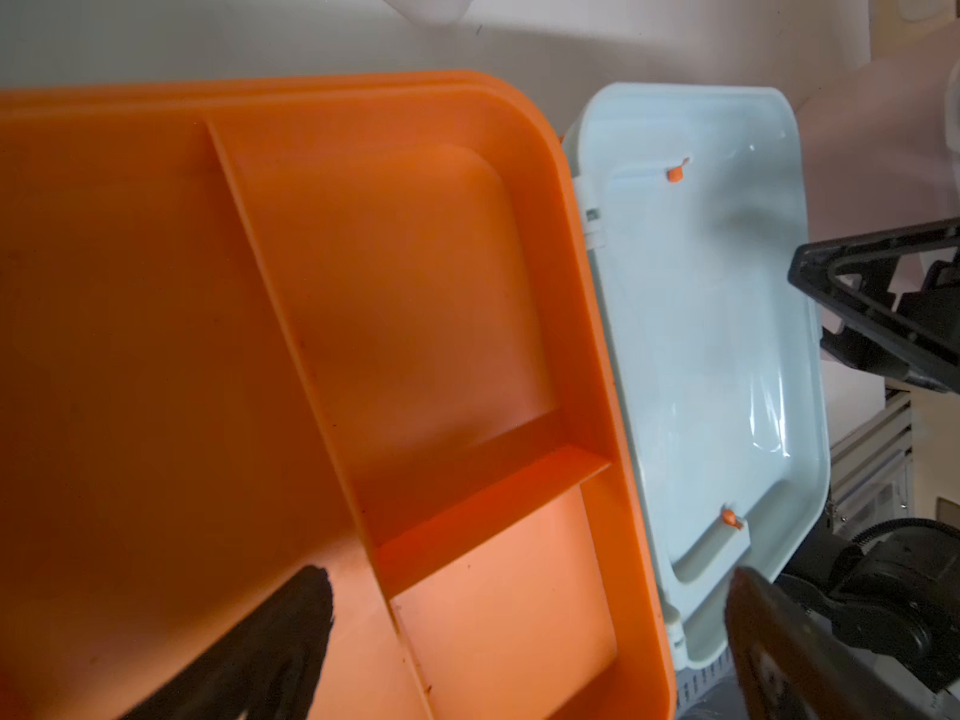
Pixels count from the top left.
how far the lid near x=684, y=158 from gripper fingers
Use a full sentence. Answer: The gap between the jaw tips and the lid near x=684, y=158 is about 17.9 centimeters.
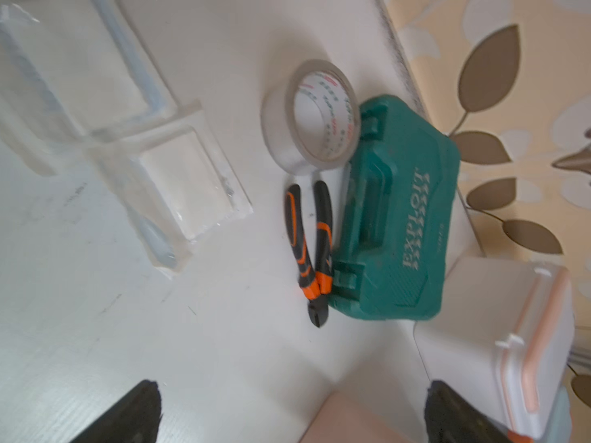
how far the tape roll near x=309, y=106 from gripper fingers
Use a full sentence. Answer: The gap between the jaw tips and the tape roll near x=309, y=106 is about 28.6 centimeters.
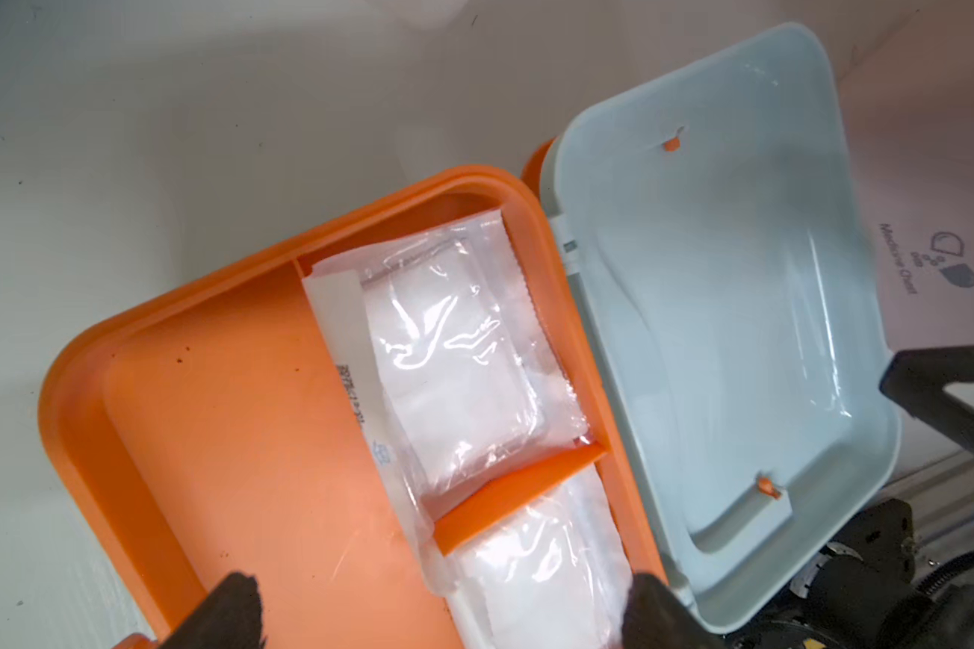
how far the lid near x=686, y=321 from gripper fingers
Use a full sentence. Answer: The gap between the jaw tips and the lid near x=686, y=321 is about 17.7 centimeters.
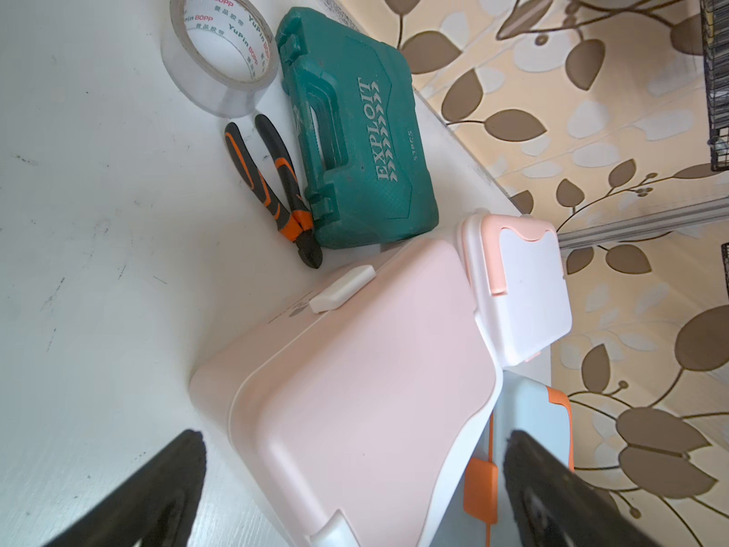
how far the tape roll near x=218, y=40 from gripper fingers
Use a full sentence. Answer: The gap between the jaw tips and the tape roll near x=218, y=40 is about 38.2 centimeters.
